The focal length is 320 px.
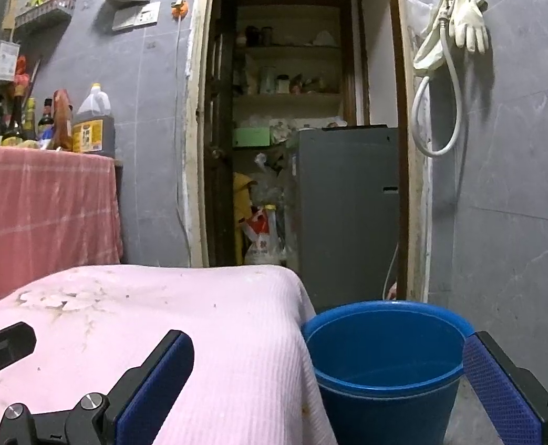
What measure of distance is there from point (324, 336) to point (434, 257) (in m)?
0.641

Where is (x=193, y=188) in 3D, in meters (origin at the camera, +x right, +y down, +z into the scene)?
(-0.245, -0.103, 0.952)

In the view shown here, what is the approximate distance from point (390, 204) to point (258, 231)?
80.4 centimetres

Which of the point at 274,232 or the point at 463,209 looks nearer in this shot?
the point at 463,209

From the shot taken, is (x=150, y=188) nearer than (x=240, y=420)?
No

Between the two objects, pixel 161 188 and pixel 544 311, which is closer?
pixel 544 311

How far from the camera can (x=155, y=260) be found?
963 mm

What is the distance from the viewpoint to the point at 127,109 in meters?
0.907

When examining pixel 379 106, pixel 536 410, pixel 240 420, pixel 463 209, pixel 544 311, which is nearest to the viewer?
pixel 536 410

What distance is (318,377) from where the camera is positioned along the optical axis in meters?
0.349

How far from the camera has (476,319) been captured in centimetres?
80.4

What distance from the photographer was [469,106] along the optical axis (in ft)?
2.623

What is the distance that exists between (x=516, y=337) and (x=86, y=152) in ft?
4.234

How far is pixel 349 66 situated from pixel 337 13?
1.655ft

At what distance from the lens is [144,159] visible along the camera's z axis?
0.928 metres

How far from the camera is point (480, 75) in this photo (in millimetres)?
724

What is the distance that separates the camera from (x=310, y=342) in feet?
1.550

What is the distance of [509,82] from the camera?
23.64 inches

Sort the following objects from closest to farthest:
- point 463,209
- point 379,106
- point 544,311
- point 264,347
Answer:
1. point 264,347
2. point 544,311
3. point 463,209
4. point 379,106

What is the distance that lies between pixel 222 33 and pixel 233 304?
1.826m

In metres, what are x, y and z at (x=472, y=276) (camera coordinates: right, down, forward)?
(0.596, 0.162, 0.838)

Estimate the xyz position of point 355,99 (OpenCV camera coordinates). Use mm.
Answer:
(537, -854, 2055)

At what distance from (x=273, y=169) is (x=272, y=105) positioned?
55.1 centimetres
